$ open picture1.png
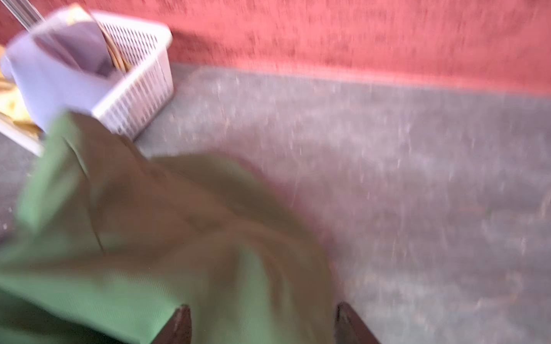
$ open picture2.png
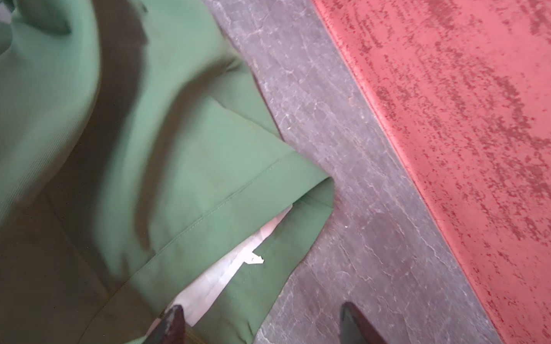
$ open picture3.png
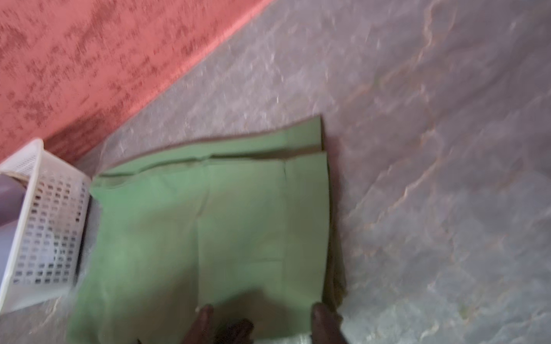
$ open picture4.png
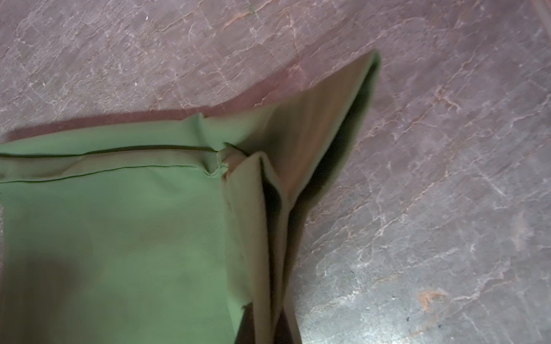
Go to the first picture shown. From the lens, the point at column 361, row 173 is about 36 cm away.
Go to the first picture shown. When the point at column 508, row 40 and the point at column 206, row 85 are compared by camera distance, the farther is the point at column 206, row 85.
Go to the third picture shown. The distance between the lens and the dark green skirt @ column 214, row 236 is 28 cm.
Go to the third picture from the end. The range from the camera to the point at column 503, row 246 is 35 cm.
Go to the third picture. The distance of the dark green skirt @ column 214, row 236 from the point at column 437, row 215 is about 21 cm.
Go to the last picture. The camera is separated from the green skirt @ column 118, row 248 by 23 cm.
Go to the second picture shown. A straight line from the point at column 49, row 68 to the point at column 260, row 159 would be 18 cm long.
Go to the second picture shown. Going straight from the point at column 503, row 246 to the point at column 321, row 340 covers 27 cm.
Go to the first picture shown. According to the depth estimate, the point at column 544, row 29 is 35 cm from the camera.
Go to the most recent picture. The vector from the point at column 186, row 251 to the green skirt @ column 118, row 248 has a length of 7 cm.
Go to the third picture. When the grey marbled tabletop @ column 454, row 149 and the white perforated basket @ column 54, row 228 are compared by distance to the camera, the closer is the grey marbled tabletop.
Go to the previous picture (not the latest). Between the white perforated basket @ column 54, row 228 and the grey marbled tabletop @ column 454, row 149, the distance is 54 cm.
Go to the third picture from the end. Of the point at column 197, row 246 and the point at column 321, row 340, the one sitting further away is the point at column 321, row 340.
